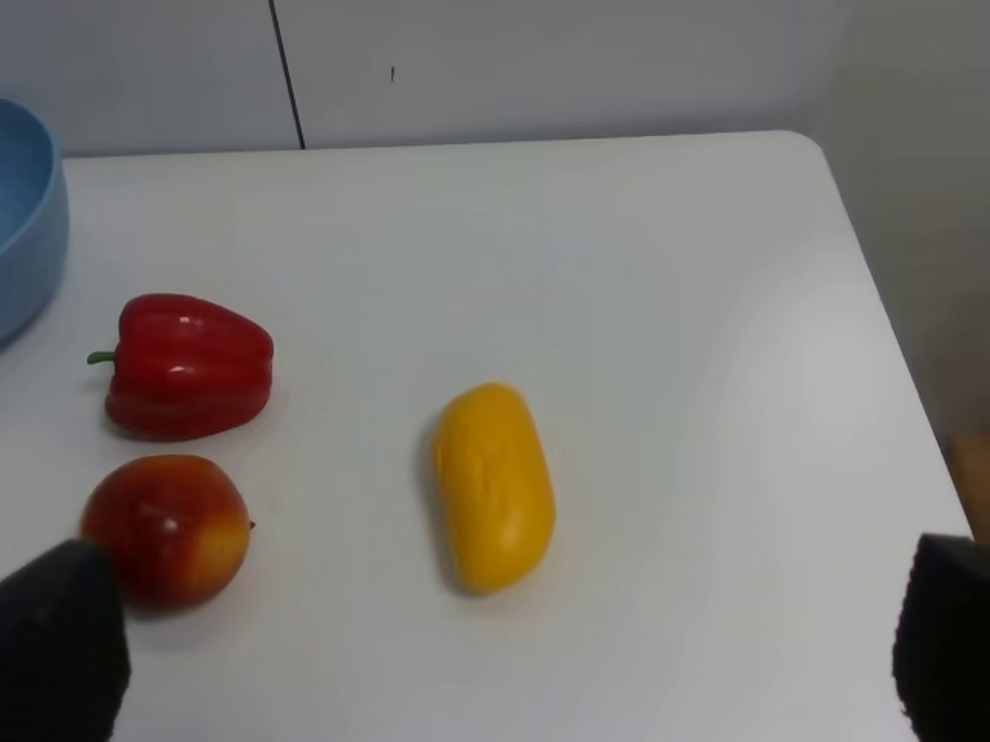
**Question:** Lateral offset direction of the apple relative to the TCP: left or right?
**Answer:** Confirmed: left.

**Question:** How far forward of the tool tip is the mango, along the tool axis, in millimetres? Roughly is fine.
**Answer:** Looks like 315 millimeters.

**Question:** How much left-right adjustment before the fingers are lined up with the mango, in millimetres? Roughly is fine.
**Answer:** 3 millimeters to the left, roughly.

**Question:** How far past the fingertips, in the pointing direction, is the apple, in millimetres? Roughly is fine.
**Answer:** Roughly 276 millimeters ahead of the tips.

